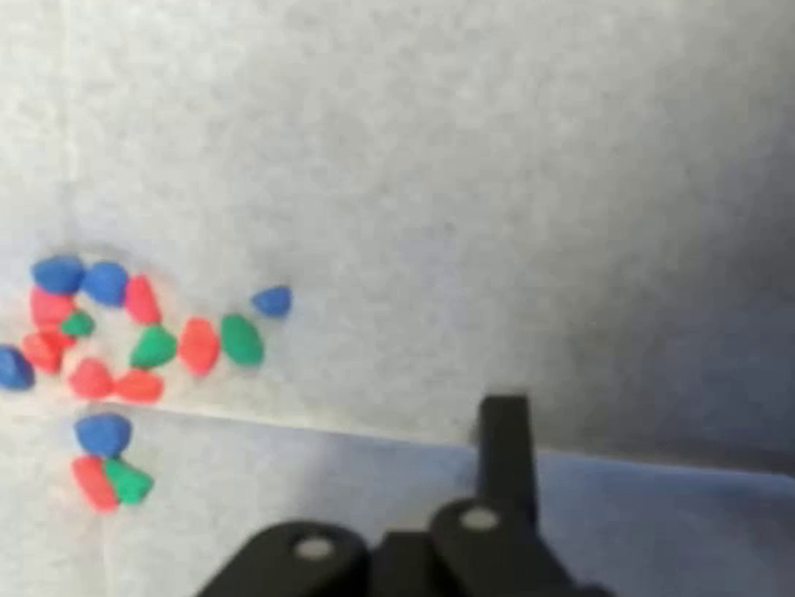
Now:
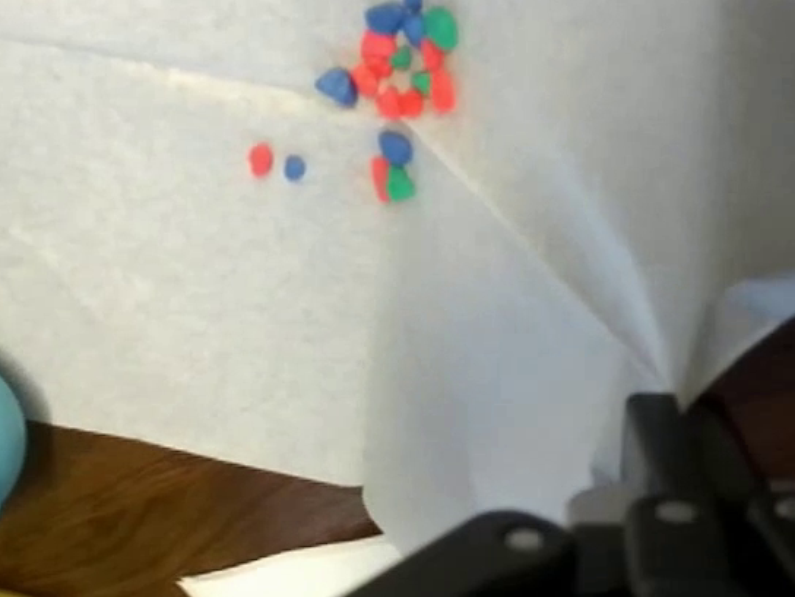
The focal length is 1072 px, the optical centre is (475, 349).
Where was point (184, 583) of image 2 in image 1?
out of view
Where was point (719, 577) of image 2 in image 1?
on the gripper
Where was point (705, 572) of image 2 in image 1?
on the gripper
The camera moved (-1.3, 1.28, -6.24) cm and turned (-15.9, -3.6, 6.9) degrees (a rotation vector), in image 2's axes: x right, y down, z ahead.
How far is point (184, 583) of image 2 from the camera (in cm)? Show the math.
In image 1: out of view, so can't triangulate
Estimated depth ≈ 34.9 cm
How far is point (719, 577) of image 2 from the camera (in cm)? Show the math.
In image 1: it moves with the camera, so can't triangulate
Estimated depth ≈ 10.9 cm
